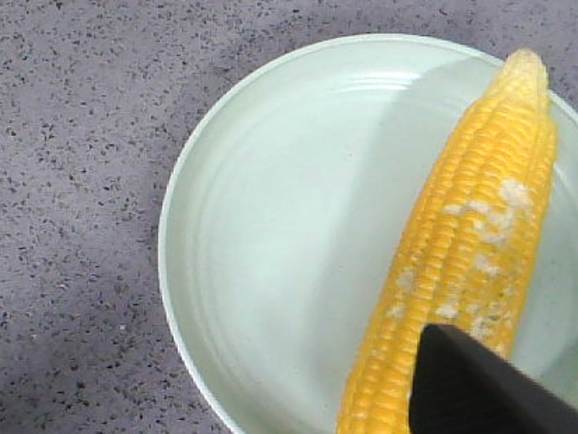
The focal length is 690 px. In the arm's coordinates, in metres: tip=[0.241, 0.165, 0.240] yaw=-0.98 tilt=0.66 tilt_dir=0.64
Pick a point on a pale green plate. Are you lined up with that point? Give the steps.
Pale green plate: at (251, 237)
Where the gripper would land if lowered vertically: (211, 390)
Offset right in the image ~ 0.016 m
Offset up in the image ~ 0.063 m
Image right, in the arm's axes = (cos(yaw), sin(yaw)) = (cos(-0.98), sin(-0.98)) = (0.557, -0.830)
Image up, in the arm's axes = (-sin(yaw), cos(yaw)) = (0.830, 0.557)
Move = offset right * image right + offset up * image up = 0.016 * (0.557, -0.830) + 0.063 * (0.830, 0.557) = (0.061, 0.022) m
Target = tip + move = (0.241, 0.165) + (0.061, 0.022) = (0.302, 0.187) m
Length of the move = sqrt(0.061**2 + 0.022**2) = 0.065 m
Lined up (within 0.02 m)? 0.065 >= 0.02, so no
